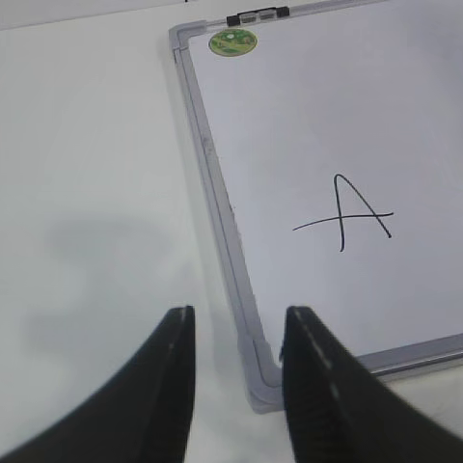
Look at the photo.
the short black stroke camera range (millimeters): 385
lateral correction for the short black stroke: right
